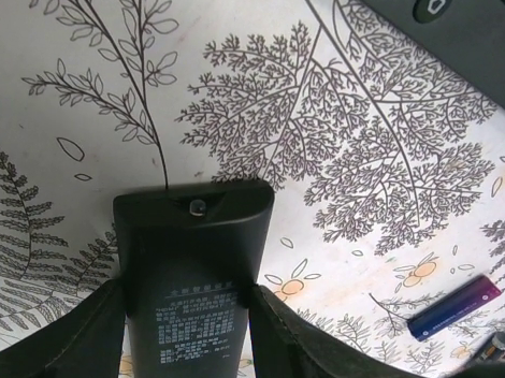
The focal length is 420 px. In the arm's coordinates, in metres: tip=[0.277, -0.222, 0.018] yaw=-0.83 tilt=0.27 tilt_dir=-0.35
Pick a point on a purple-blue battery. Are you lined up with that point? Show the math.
Purple-blue battery: at (480, 290)
Spot straight below the gripper: (187, 291)
Gap right in the picture ≈ 0.136 m
Gap up in the picture ≈ -0.032 m
Picture right, in the arm's axes = (cos(yaw), sin(yaw)) = (cos(-0.83), sin(-0.83)) = (0.675, -0.738)
Picture up, in the arm's axes = (-sin(yaw), cos(yaw)) = (0.738, 0.675)
Move = gap right × picture right + gap up × picture up = 0.136 × (0.675, -0.738) + (-0.032) × (0.738, 0.675) = (0.068, -0.122) m
Target = tip + move = (0.277, -0.222) + (0.068, -0.122) = (0.345, -0.344) m
Distance to move = √(0.068² + (-0.122)²) = 0.140 m
Lined up (within 0.02 m)? 0.140 ≥ 0.02, so no
